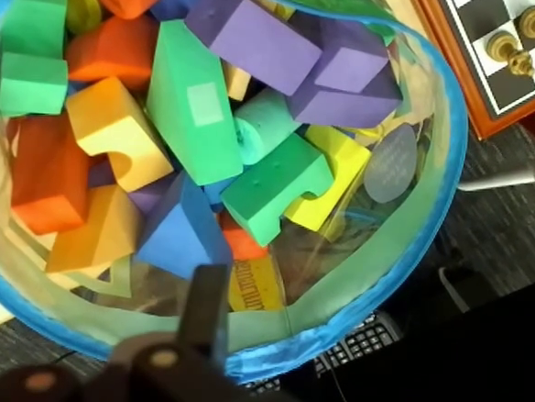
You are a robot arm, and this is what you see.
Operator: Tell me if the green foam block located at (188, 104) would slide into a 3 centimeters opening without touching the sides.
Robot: no
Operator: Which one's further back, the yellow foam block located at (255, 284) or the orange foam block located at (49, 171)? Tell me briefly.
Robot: The farther one is the yellow foam block.
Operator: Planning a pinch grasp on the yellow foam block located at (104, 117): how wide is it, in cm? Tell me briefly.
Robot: Best guess: 4.4 centimeters.
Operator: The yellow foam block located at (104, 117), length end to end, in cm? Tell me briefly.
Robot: 7.9 centimeters or so.
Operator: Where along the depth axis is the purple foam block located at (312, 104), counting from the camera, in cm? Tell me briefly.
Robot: Roughly 44.8 centimeters.
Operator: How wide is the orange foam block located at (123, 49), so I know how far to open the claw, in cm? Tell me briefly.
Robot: Probably around 5.1 centimeters.
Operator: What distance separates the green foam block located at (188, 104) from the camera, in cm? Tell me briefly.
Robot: 42.1 centimeters.
